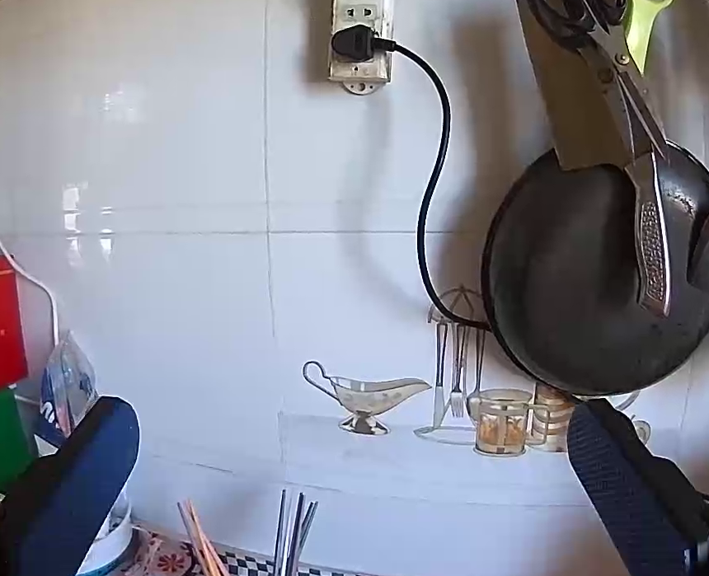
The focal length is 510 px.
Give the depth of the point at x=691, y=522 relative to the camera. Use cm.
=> The camera is 7.0 centimeters from the point at x=691, y=522.
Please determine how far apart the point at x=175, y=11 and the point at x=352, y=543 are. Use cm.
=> I get 66.8 centimeters.
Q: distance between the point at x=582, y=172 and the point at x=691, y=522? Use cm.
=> Looks like 33.8 centimeters.
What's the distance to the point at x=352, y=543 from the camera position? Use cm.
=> 56.9 centimeters or so.
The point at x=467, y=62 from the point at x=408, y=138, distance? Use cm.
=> roughly 9.4 centimeters
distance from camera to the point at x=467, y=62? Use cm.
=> Looks like 43.7 centimeters.
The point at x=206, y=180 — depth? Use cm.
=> The depth is 52.8 centimeters.
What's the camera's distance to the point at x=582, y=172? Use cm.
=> 35.9 centimeters or so.
